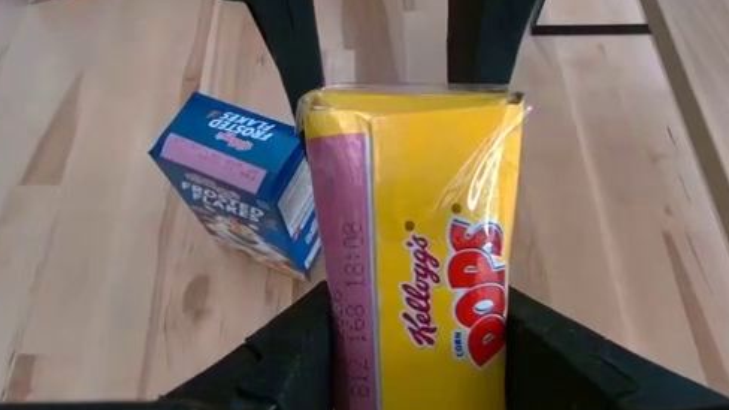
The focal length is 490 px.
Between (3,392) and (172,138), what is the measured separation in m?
0.212

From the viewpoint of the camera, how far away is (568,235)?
0.348 metres

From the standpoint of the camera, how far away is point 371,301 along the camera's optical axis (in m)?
0.082

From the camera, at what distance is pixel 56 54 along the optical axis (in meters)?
0.433

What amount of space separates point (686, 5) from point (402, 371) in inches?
10.42

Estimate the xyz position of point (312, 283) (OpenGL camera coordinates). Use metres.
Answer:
(-0.035, -0.054, -0.334)

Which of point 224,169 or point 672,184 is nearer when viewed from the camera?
point 224,169

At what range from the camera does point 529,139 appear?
0.386 metres

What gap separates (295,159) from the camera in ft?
0.774

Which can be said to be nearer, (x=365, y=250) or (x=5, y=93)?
(x=365, y=250)

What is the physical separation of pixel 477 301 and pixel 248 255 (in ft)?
0.876

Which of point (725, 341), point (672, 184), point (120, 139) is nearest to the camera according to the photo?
point (725, 341)

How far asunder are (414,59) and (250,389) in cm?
40.0

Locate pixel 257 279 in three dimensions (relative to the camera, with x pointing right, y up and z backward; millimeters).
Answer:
(-74, -52, -336)

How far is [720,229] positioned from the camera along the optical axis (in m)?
0.348

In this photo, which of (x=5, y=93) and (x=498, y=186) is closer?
(x=498, y=186)

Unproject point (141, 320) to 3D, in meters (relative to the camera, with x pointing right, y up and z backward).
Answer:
(-0.150, -0.078, -0.323)

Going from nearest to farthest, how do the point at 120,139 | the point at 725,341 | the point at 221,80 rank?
the point at 725,341, the point at 120,139, the point at 221,80

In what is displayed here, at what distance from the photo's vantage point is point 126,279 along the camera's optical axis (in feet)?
1.103

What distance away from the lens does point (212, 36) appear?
44.1 cm

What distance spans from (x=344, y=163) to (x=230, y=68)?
37.5cm

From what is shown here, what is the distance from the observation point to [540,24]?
443 mm

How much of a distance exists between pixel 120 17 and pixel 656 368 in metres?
0.512
